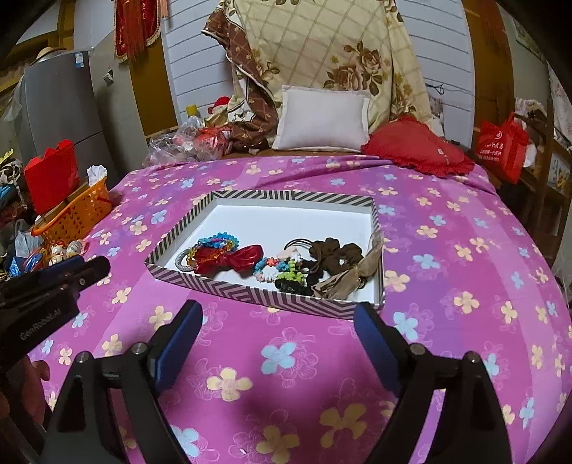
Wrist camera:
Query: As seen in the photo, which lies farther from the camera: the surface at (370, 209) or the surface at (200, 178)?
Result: surface at (200, 178)
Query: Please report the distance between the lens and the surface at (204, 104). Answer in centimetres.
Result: 104.6
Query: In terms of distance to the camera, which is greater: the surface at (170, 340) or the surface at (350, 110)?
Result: surface at (350, 110)
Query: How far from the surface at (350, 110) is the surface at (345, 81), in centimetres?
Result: 17.5
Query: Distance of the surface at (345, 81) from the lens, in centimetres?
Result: 77.7
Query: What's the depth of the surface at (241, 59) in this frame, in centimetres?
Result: 70.0
